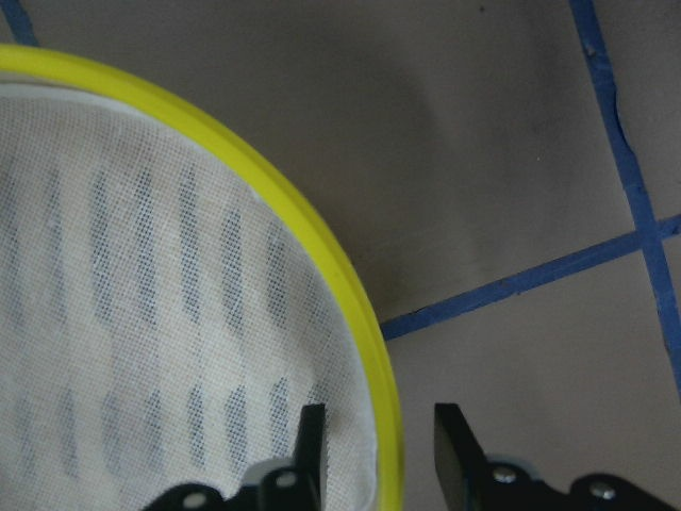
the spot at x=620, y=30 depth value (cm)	22
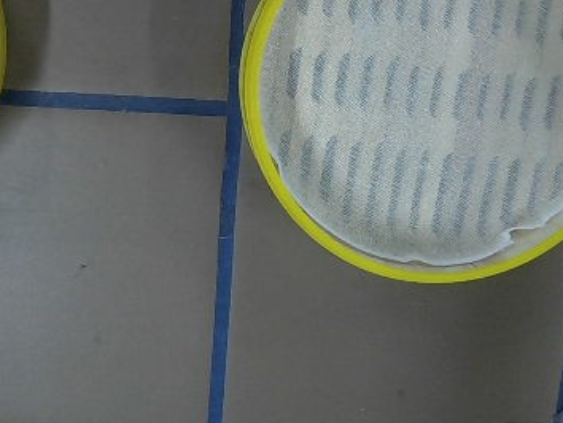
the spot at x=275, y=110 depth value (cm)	44
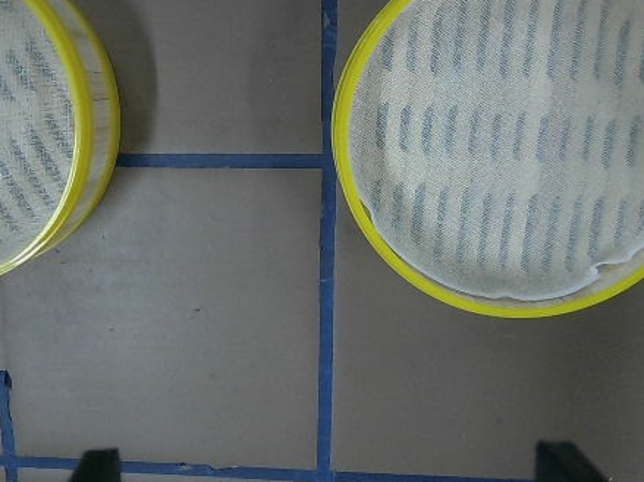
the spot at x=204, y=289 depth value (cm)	49
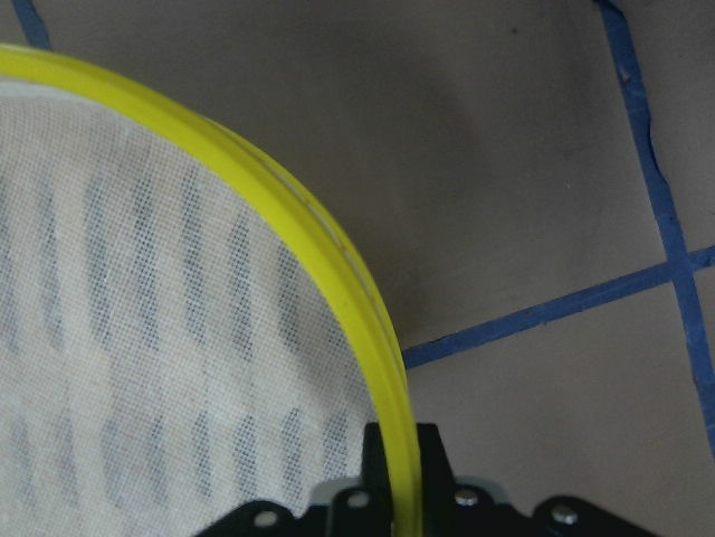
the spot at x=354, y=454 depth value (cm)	16
